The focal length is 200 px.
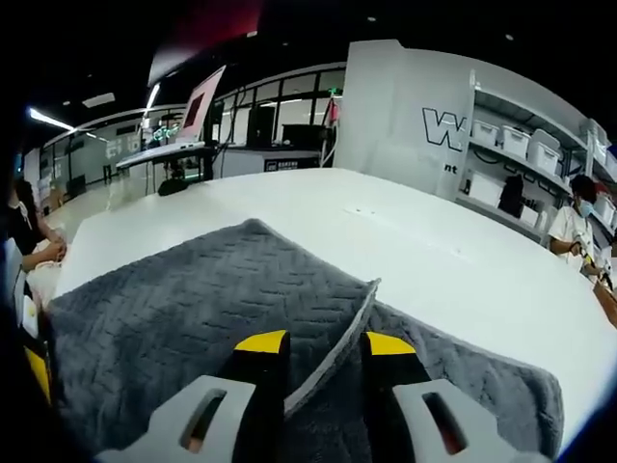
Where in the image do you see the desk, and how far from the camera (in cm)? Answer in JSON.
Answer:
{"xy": [405, 251], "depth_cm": 29.3}

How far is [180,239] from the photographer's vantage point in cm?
24.5

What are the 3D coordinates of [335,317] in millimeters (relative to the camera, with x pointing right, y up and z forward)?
(12, -63, 157)

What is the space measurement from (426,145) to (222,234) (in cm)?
260.6

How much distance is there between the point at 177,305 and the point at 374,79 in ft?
9.616

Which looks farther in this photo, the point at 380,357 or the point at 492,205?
the point at 492,205

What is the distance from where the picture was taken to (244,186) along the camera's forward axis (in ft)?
1.750

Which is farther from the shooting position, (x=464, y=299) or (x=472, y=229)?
(x=472, y=229)

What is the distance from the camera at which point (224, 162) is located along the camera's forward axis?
2405 millimetres

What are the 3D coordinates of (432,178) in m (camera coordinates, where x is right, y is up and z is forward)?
(0.567, 0.313, 0.890)

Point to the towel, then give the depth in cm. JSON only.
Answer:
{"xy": [202, 308], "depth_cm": 14.3}

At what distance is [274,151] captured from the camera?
2083 millimetres

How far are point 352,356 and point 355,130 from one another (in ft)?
8.988

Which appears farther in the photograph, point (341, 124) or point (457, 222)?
point (341, 124)

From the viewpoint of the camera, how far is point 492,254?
330mm

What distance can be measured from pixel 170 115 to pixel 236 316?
670.9 centimetres

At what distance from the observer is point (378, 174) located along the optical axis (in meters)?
1.056

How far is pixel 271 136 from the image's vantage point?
2462mm

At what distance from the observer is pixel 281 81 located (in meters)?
3.494
